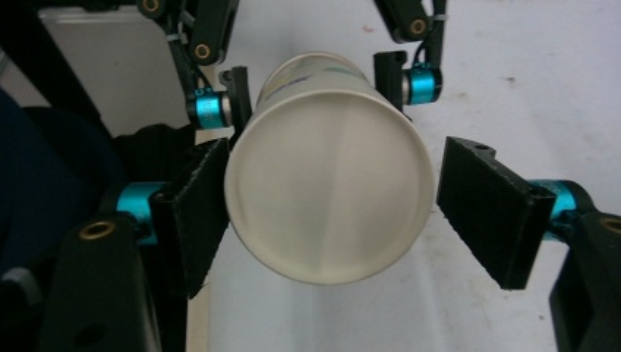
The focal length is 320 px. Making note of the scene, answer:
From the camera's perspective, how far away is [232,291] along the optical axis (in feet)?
0.65

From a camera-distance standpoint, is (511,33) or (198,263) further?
(511,33)

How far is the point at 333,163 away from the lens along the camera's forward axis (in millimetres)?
78

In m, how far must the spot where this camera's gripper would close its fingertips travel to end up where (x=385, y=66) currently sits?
0.06

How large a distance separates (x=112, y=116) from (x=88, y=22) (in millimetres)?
508

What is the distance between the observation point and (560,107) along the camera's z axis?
0.866 ft

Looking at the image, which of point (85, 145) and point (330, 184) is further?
point (85, 145)

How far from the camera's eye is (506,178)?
0.07 metres

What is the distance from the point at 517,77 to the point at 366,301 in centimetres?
23.7

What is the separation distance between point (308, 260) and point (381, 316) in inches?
4.98

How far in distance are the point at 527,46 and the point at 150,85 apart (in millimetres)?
1126

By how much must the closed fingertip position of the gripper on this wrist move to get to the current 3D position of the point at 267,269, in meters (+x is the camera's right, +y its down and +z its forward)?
(-0.036, 0.053, 0.090)

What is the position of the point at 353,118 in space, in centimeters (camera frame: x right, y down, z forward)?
(1.0, -1.3, 7.5)

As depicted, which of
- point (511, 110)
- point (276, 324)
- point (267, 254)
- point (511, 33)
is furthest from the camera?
point (511, 33)

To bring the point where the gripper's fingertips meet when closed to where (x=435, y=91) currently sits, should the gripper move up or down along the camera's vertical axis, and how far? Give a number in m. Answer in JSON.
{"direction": "up", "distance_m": 0.041}

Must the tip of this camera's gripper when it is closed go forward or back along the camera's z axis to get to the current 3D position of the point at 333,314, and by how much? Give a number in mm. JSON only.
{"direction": "forward", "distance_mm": 78}

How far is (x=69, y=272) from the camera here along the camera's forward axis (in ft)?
0.18

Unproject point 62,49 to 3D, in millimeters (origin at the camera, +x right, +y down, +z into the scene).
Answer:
(-929, -473, 1183)

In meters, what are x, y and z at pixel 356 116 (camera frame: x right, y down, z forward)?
(0.011, -0.014, 0.075)

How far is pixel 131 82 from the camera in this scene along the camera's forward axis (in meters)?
1.11

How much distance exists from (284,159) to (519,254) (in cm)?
5.9

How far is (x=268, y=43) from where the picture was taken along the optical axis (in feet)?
0.98

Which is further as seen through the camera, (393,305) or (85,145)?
(85,145)

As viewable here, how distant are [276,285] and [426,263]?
0.319 ft

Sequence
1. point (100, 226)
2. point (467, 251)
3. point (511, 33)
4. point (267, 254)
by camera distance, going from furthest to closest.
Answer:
point (511, 33)
point (467, 251)
point (267, 254)
point (100, 226)

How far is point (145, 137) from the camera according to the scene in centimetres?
36.2

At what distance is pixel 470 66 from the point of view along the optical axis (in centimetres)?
28.5
